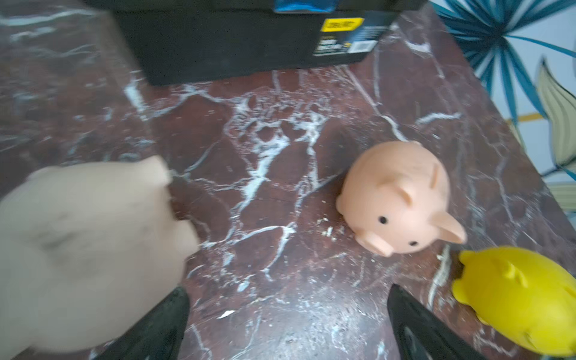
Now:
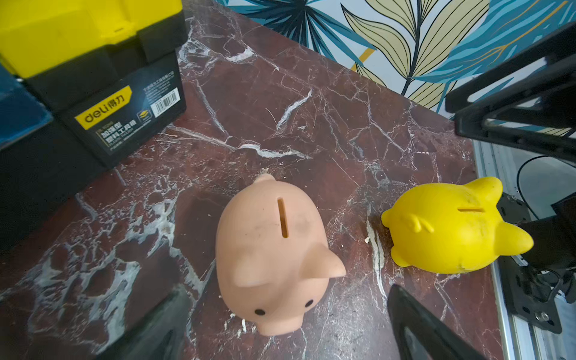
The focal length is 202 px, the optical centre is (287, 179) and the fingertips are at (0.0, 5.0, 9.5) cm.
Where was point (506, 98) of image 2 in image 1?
out of view
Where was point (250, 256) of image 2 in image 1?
[409, 180]
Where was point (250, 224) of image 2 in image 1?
[409, 163]
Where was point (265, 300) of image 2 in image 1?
[392, 215]
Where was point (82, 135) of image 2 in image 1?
[317, 33]
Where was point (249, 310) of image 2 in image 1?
[375, 213]
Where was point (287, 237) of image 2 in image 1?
[432, 189]
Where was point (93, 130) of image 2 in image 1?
[322, 34]
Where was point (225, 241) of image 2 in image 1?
[379, 163]
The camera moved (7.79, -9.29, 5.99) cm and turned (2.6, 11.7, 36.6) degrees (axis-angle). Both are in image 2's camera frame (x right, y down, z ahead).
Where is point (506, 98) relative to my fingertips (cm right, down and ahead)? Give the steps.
In image 1: out of view, so can't triangulate
Depth by eye ≈ 11.5 cm
Right of the camera ≈ 12.5 cm
Down from the camera ≈ -4.4 cm
From the fingertips = (right, down, depth) − fingertips = (12.5, -4.4, 11.5) − (0.0, 5.0, 9.5) = (12.5, -9.4, 2.0) cm
Between the fingers? no
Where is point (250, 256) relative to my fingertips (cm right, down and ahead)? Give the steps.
In image 1: (409, 180)
Lens distortion: small
Without the rotation = (409, 180) rotated by (-2.6, -11.7, -36.6) degrees = (342, 134)
Disparity in y = 134 − 256 = -122 px
Pixels from centre = 134 − 179 = -45 px
Depth = (focal length × move down − pixels from centre × move ahead) ÷ disparity = (202 × (-9.29) − (-45) × 5.99) ÷ (-122) = (-1876.58 − (-269.55)) ÷ (-122) = -1607.03 ÷ (-122) = 13.2 cm
Right of the camera ≈ -2.4 cm
Down from the camera ≈ 4.7 cm
From the fingertips = (right, down, depth) − fingertips = (-2.4, 4.7, 13.2) − (0.0, 5.0, 9.5) = (-2.4, -0.3, 3.7) cm
Between the fingers? no
